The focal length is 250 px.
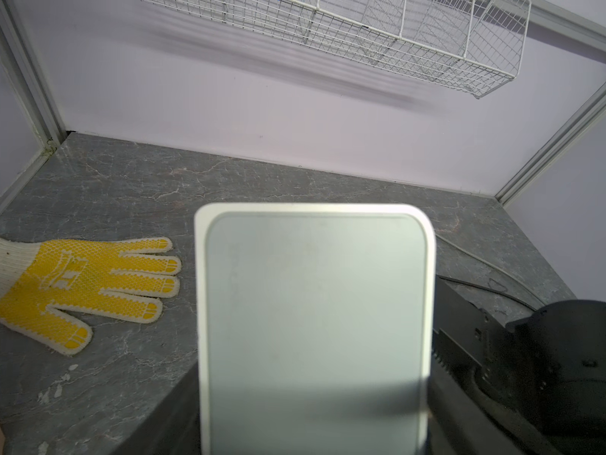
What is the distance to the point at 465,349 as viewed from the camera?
0.455ft

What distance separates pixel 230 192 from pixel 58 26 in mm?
358

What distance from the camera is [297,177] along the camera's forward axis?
0.597 m

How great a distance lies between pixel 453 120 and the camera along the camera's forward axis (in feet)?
2.041

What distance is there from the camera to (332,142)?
24.47 inches

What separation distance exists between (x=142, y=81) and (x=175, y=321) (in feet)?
1.374

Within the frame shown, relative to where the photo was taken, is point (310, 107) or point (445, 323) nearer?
point (445, 323)

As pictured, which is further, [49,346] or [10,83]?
[10,83]

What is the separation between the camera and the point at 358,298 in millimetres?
74

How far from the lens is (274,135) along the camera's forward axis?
1.940 feet

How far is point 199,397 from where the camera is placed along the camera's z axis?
7.8 centimetres

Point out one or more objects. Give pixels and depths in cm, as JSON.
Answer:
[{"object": "white box", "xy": [314, 315], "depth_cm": 7.4}]

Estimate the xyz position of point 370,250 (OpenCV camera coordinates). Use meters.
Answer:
(0.019, 0.006, 0.072)

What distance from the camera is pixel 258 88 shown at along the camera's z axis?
51.9cm

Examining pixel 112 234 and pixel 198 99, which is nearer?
pixel 112 234

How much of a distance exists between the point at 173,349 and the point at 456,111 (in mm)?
727

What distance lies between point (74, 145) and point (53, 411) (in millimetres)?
429

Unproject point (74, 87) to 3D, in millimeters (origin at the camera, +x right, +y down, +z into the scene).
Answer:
(-421, -241, 476)
